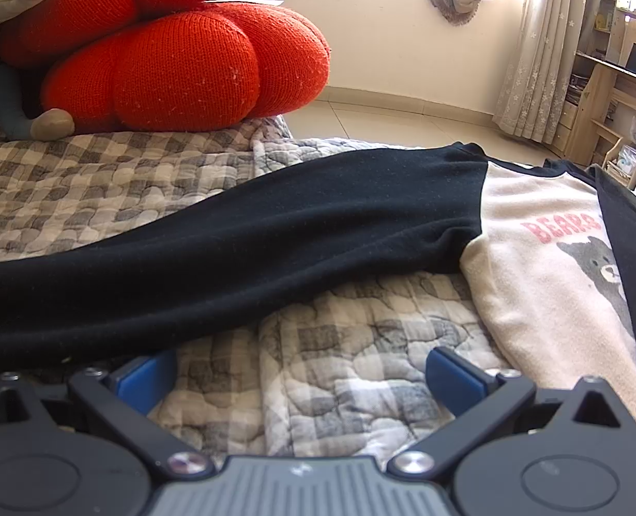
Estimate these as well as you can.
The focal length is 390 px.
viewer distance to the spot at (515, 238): 0.232 m.
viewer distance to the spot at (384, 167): 0.287 m.
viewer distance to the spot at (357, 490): 0.050 m.
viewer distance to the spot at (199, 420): 0.126 m.
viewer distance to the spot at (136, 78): 0.286 m.
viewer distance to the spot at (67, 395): 0.081 m.
